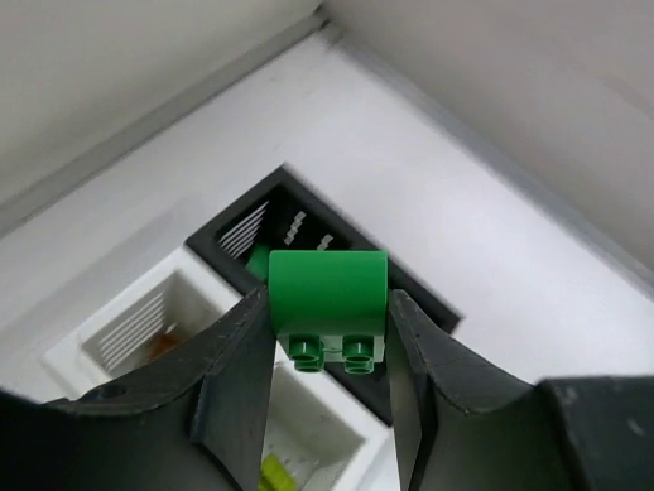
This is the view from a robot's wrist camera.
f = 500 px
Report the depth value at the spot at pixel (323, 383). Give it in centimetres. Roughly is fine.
32 centimetres
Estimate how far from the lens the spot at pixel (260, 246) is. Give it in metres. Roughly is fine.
0.45 metres
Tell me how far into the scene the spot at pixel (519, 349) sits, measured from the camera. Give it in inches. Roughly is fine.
21 inches
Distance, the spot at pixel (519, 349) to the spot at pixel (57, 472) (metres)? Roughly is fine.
0.56 metres
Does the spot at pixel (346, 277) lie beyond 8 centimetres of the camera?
Yep
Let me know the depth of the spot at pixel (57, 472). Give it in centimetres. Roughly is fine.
5 centimetres
